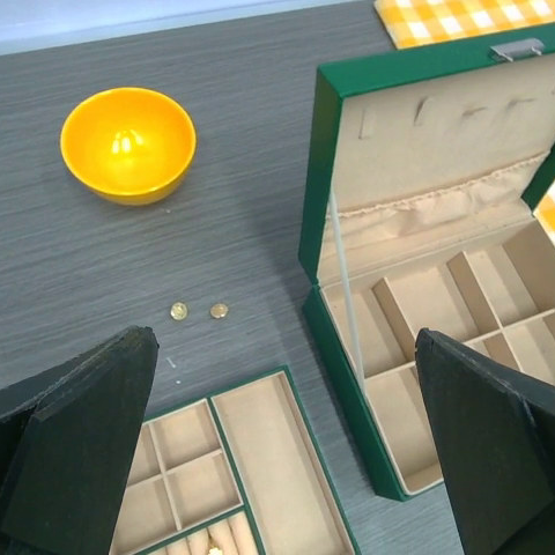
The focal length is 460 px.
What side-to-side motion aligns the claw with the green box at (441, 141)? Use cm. 10.7 centimetres right
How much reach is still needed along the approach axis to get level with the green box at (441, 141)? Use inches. ~7.6 inches
